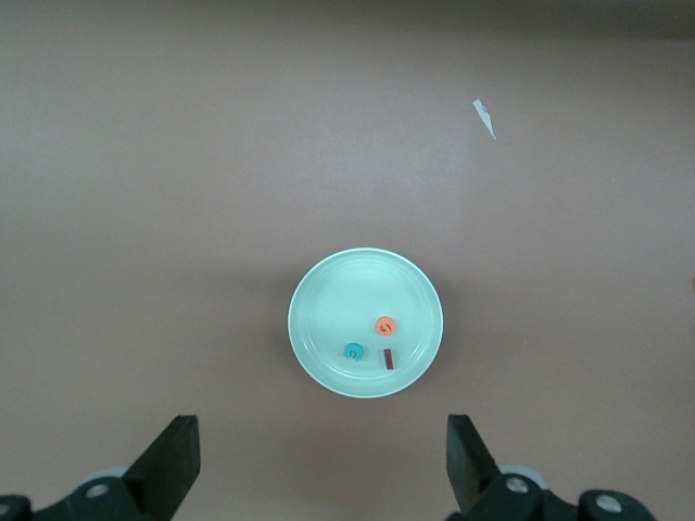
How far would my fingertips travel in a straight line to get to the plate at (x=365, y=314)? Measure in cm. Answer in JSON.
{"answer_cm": 38.9}

